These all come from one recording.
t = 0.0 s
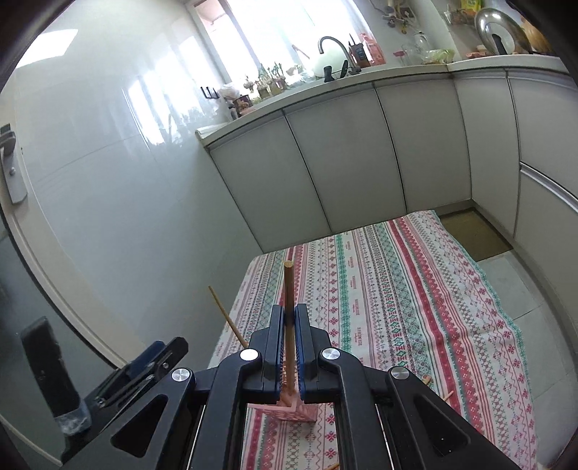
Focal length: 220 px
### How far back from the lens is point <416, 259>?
45.3 centimetres.

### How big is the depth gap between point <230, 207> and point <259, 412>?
73.9 centimetres.

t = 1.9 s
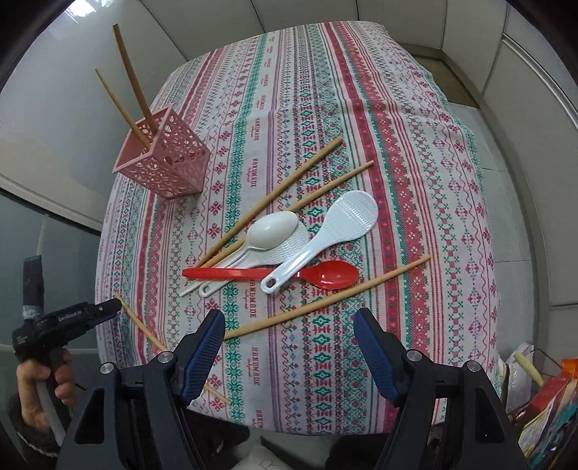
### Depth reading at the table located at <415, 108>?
21.4 centimetres.

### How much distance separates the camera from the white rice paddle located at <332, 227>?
21.2 centimetres.

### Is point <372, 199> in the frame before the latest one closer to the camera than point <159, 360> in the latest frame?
No.

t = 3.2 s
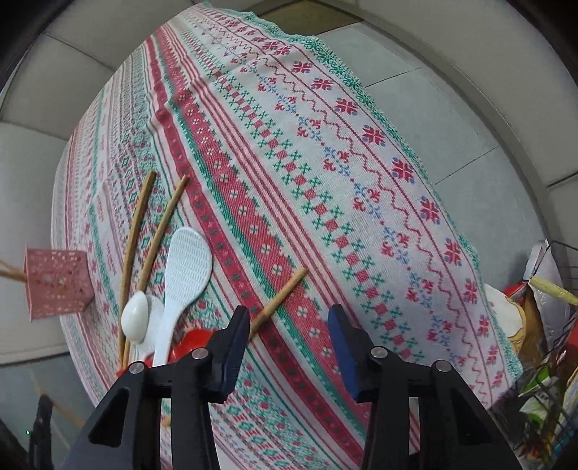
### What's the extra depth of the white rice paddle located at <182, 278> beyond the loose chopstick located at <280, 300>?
2.0 centimetres.

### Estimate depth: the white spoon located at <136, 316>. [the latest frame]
15.5 centimetres.

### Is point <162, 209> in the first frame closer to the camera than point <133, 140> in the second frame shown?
No.

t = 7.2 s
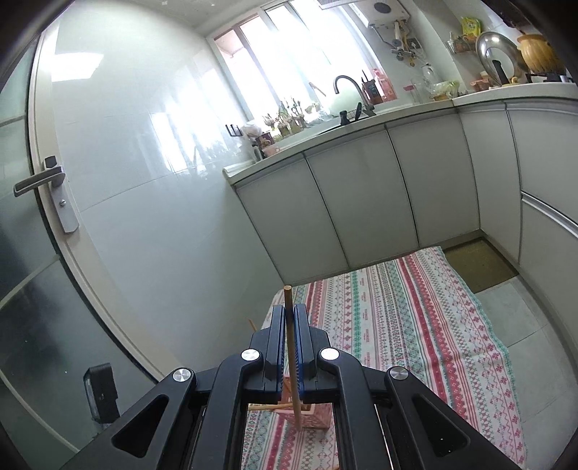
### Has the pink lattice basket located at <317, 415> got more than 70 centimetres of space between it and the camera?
No.

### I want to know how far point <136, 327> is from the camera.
36.4 centimetres.

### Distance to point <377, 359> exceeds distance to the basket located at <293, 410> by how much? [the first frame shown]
10.3 centimetres.

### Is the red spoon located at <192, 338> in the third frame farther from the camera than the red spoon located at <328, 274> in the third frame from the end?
No.

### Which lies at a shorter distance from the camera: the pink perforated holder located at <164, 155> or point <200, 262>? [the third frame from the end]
The pink perforated holder located at <164, 155>.

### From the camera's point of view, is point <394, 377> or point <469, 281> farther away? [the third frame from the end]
Point <469, 281>.

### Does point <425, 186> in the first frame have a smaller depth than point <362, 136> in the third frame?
No.

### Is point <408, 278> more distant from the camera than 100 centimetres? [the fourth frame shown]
No.

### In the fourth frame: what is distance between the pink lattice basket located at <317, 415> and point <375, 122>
103.8 centimetres.

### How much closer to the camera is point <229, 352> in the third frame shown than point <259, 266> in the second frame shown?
14.9 centimetres.

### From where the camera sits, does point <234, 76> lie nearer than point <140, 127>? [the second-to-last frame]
Yes.

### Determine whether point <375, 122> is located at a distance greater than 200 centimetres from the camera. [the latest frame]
No.

